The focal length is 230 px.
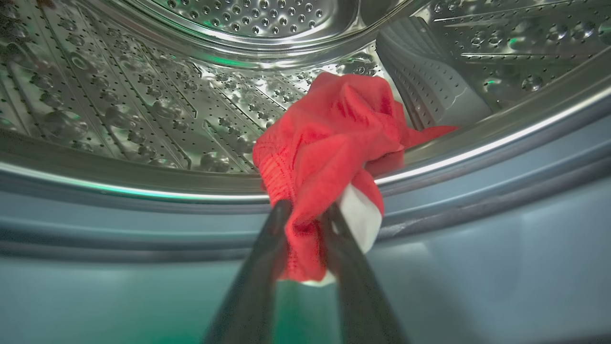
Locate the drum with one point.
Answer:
(143,95)

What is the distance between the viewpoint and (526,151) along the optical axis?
99 mm

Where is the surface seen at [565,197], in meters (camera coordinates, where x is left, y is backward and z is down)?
(-0.106, -0.090, 0.004)

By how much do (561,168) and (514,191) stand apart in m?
0.020

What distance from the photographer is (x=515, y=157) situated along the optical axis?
0.329 feet

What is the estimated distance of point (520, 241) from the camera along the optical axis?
0.310ft

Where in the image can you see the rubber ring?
[143,224]

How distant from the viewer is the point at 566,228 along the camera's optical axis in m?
0.088

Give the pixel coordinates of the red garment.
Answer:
(329, 129)

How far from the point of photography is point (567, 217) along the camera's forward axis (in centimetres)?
8.8

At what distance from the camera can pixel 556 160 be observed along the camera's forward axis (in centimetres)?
9.4

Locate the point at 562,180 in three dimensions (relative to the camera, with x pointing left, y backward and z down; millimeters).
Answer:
(-106, -92, -3)

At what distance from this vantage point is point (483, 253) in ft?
0.330

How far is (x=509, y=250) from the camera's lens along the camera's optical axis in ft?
0.316
